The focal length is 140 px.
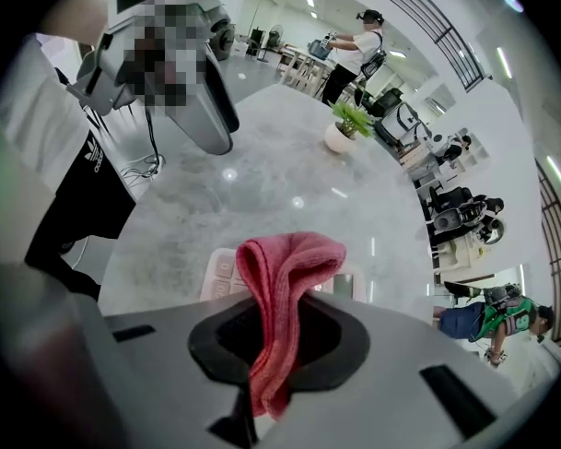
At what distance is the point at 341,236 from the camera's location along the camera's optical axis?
18.8 centimetres

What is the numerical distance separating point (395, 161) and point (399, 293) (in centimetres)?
48.3

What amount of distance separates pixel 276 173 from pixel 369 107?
3.69m

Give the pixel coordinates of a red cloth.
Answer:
[289, 262]

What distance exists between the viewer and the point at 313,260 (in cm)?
9.1

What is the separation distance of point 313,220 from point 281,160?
9.9 centimetres

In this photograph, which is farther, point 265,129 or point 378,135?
point 378,135

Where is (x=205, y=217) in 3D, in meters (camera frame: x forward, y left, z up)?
(0.135, 0.077, 0.007)

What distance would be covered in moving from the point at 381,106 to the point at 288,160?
145.66 inches

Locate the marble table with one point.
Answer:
(267, 166)

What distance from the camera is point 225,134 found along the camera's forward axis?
102 millimetres

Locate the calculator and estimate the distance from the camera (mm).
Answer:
[221, 271], 112 mm

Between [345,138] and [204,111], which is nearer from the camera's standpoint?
[204,111]

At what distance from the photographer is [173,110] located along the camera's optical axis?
0.07 m

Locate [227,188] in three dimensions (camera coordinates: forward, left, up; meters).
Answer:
(0.152, 0.061, 0.041)

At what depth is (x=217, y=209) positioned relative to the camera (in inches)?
5.56

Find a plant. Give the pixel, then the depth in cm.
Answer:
(348, 127), 20.6 cm

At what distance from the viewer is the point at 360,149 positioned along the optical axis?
1.019ft

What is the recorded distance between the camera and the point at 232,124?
149mm

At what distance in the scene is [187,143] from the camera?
15.1 cm

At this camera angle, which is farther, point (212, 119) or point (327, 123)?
point (327, 123)
